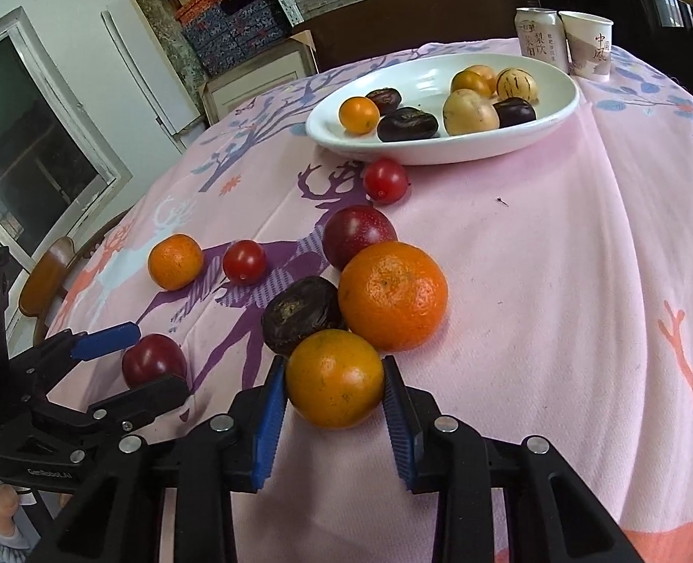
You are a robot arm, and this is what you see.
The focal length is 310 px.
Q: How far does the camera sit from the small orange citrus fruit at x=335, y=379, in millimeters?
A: 101 millimeters
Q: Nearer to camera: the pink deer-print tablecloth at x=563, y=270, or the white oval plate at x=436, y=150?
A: the pink deer-print tablecloth
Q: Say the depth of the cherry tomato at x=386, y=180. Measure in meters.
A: 0.186 meters
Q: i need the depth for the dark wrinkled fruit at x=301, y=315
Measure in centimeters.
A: 14.0 centimeters
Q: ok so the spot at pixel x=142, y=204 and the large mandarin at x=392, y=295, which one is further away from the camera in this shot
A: the spot at pixel x=142, y=204
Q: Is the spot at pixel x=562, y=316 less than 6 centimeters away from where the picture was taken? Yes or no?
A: no
